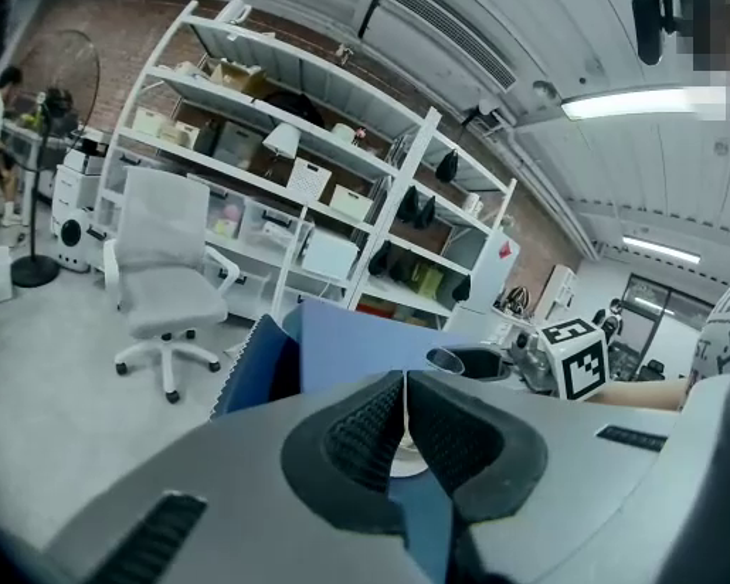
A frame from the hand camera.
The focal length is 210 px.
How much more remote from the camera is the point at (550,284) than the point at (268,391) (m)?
2.66
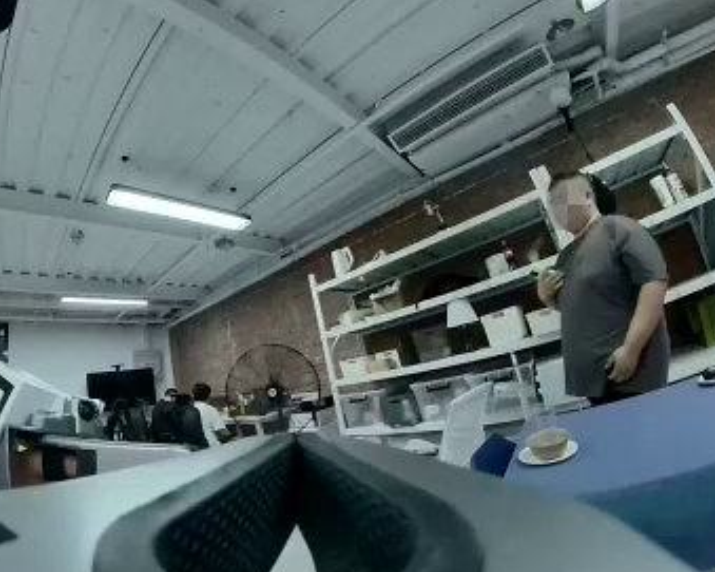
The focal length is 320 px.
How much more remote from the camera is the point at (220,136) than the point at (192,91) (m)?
0.42
